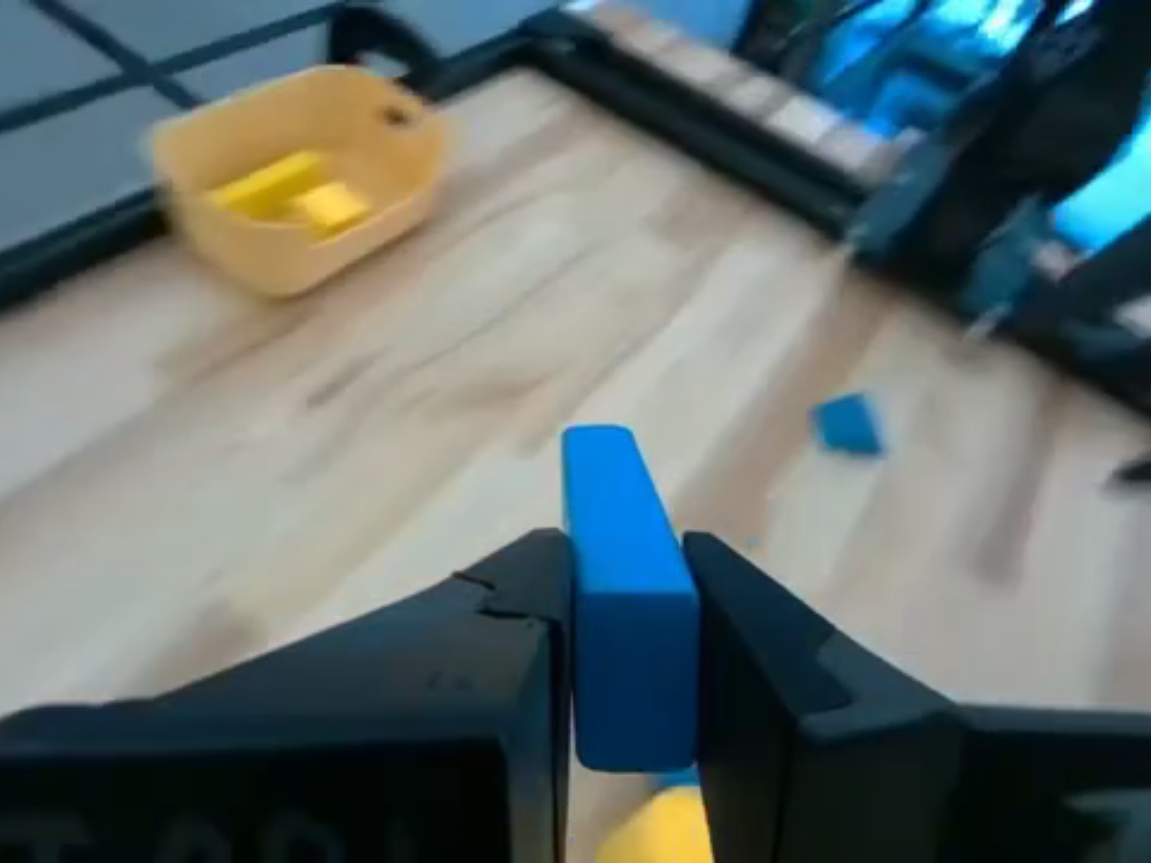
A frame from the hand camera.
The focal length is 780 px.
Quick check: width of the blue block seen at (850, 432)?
Just about 3 cm.
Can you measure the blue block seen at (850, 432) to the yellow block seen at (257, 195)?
approx 36 cm
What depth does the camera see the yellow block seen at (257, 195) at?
The yellow block seen at (257, 195) sits about 44 cm away.
